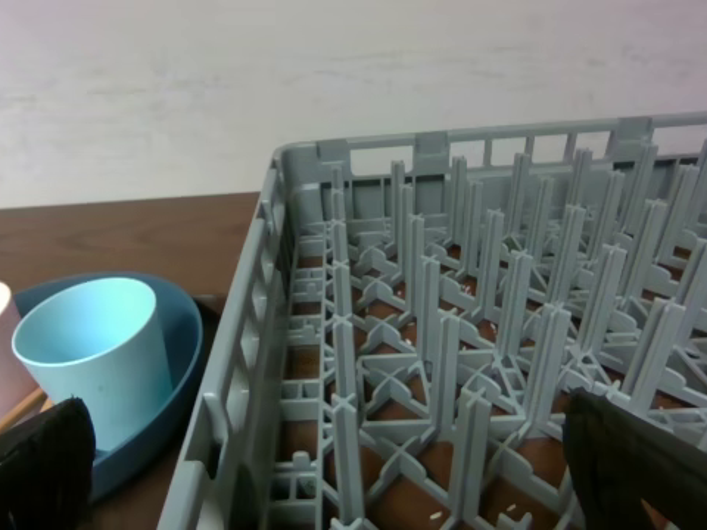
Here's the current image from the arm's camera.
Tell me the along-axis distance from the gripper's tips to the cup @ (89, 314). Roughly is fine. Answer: 7 inches
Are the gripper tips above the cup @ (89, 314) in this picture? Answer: no
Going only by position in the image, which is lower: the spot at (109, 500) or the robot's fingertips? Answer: the spot at (109, 500)
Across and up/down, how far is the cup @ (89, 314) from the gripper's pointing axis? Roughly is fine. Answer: 6 inches left and 3 inches down
